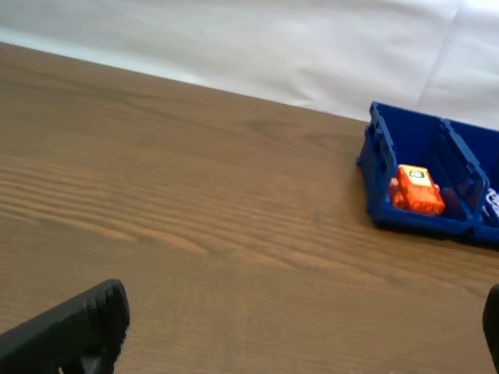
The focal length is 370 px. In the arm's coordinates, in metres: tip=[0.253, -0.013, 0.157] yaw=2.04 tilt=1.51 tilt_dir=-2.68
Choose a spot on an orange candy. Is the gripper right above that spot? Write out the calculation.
Orange candy: at (414, 189)
Where the gripper would land: below the picture
Gap right in the picture ≈ 0.133 m
Gap up in the picture ≈ 0.270 m
Picture right, in the arm's axes = (cos(yaw), sin(yaw)) = (cos(2.04), sin(2.04)) = (-0.452, 0.892)
Picture up, in the arm's axes = (-sin(yaw), cos(yaw)) = (-0.892, -0.452)
Move = gap right × picture right + gap up × picture up = 0.133 × (-0.452, 0.892) + 0.270 × (-0.892, -0.452) = (-0.301, -0.003) m
Target = tip + move = (0.253, -0.013) + (-0.301, -0.003) = (-0.048, -0.016) m
Distance to move = √((-0.301)² + (-0.003)²) = 0.301 m
Lined up (within 0.02 m)? 0.301 ≥ 0.02, so no
